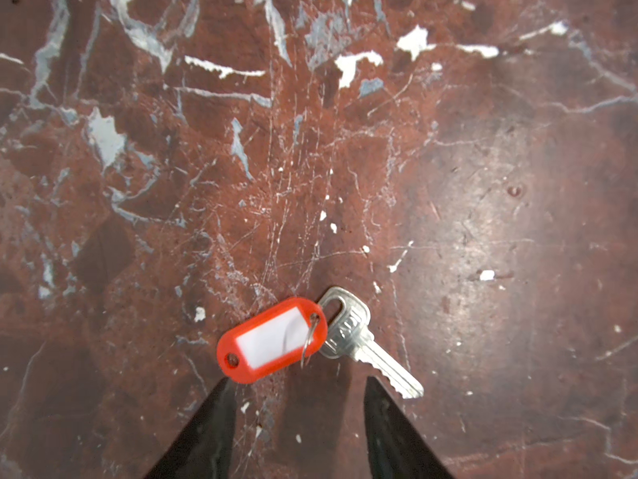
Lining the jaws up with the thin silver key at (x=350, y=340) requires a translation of 2.1 cm right and 0.5 cm up.
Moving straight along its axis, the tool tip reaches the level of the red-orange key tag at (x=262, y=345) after 1.6 cm.
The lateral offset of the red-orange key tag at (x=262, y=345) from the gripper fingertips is 1.4 cm left.
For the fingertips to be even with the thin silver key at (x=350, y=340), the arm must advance 1.8 cm.
